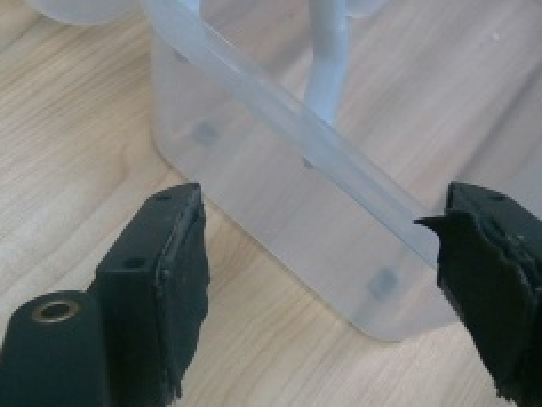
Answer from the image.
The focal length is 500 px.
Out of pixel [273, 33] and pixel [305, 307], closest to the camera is pixel [305, 307].
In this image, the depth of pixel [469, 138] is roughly 304 mm.
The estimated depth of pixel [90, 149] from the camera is 246 mm.
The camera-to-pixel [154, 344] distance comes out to 79 mm.
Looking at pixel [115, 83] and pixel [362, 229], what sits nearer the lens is pixel [362, 229].
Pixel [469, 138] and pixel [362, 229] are 159 mm apart.
